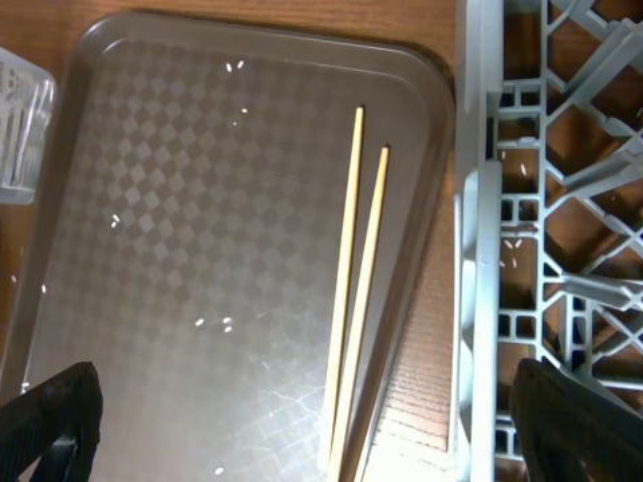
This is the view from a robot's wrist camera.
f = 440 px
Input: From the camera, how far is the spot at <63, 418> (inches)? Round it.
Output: It's roughly 3in from the lens.
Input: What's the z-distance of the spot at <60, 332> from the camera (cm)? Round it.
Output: Approximately 35cm.
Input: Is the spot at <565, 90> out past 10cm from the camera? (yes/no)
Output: Yes
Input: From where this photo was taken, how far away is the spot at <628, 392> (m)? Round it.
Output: About 0.24m from the camera.
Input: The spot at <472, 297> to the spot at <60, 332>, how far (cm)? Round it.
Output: Estimated: 32cm.
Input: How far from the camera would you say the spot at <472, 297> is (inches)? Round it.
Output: It's about 8in away.
